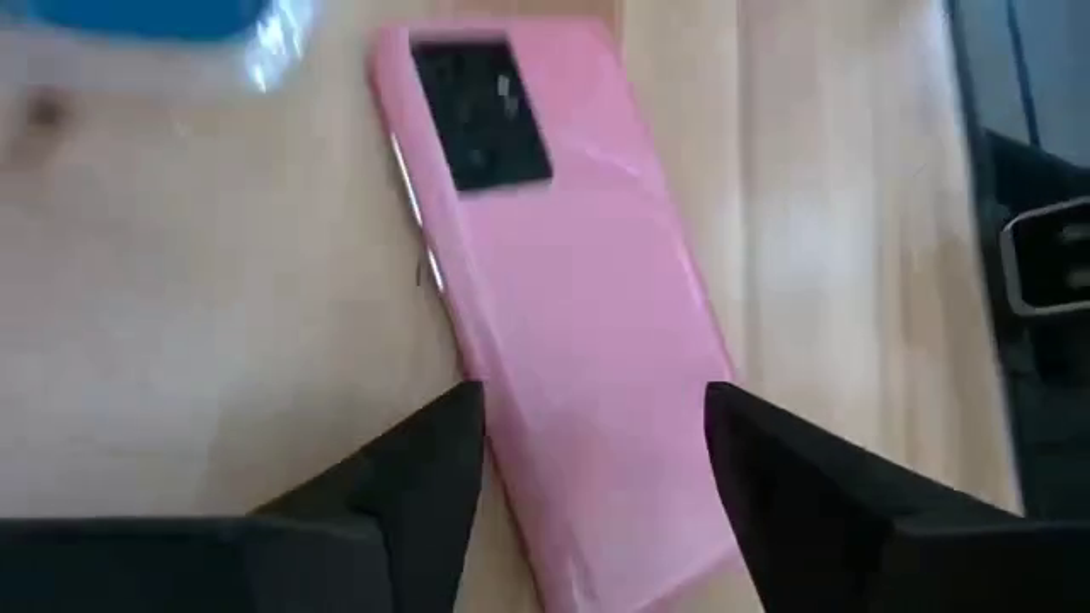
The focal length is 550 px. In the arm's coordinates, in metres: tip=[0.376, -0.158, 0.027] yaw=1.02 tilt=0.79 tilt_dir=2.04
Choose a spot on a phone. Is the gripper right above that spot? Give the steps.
Phone: at (591, 348)
Where the gripper would land: (567, 415)
Offset right in the picture ≈ 0.006 m
Offset up in the picture ≈ 0.015 m
Picture right, in the arm's axes = (cos(yaw), sin(yaw)) = (cos(1.02), sin(1.02)) = (0.523, 0.852)
Picture up, in the arm's axes = (-sin(yaw), cos(yaw)) = (-0.852, 0.523)
Move = offset right × picture right + offset up × picture up = 0.006 × (0.523, 0.852) + 0.015 × (-0.852, 0.523) = (-0.010, 0.013) m
New position = tip + move = (0.376, -0.158) + (-0.010, 0.013) = (0.366, -0.145) m
Length of the move = √((-0.010)² + 0.013²) = 0.016 m
Lined up (within 0.02 m)? 0.016 < 0.02, so yes
